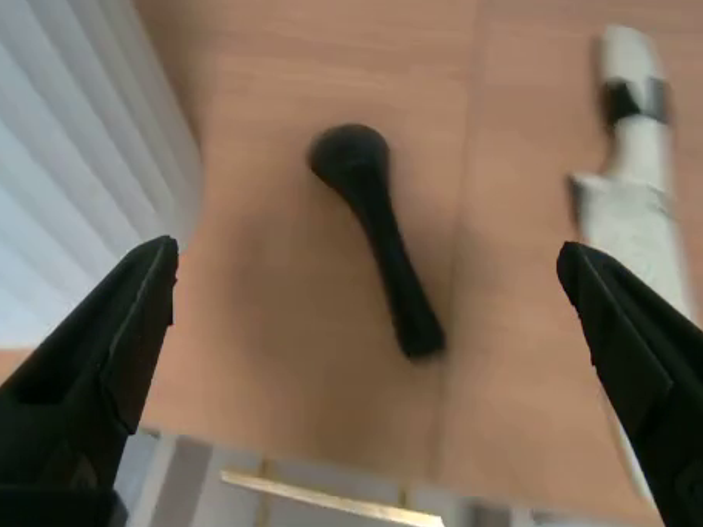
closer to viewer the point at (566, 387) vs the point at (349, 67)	point at (566, 387)
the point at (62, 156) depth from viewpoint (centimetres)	18
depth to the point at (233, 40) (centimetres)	37
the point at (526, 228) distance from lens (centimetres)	29
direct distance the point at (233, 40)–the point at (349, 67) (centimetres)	9
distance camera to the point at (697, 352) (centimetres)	9
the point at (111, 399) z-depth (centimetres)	8
